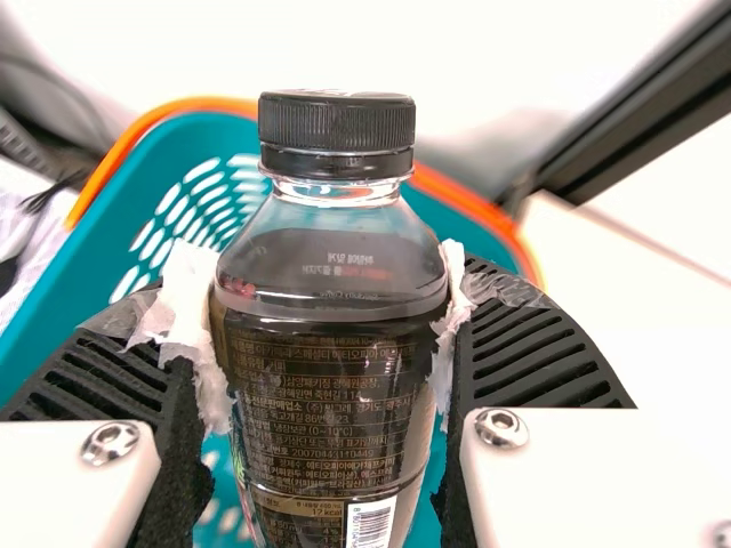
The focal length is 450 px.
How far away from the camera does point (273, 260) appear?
0.096m

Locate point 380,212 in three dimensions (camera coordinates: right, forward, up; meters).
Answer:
(0.003, 0.102, 0.012)

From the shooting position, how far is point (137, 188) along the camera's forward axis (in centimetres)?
25.0

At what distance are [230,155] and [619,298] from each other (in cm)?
30.5

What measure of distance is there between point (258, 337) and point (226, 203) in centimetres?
25.7

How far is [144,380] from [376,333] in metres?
0.047

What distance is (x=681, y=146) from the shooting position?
0.321 m

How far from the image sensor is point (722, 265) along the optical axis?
39.8cm

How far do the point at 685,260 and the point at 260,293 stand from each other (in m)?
0.405

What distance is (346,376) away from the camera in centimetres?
9.3

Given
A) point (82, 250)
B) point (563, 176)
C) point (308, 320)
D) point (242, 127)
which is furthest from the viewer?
point (563, 176)

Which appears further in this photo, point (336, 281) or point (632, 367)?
point (632, 367)

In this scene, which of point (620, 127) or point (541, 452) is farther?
point (620, 127)

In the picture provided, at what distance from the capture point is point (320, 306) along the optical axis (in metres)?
0.090

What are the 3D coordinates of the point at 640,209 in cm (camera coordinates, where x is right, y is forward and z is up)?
(24.1, 38.7, 5.0)

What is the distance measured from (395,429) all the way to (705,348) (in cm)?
35.2

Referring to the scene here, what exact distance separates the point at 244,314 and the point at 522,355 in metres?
0.057

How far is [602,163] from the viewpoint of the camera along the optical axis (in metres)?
0.318

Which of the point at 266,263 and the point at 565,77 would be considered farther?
the point at 565,77

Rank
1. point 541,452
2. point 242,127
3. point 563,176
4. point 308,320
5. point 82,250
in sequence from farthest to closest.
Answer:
point 563,176, point 242,127, point 82,250, point 308,320, point 541,452

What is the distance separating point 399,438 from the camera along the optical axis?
10.3cm

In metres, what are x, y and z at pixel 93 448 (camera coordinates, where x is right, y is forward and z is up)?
(-0.041, 0.066, -0.027)

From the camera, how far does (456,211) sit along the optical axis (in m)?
0.287
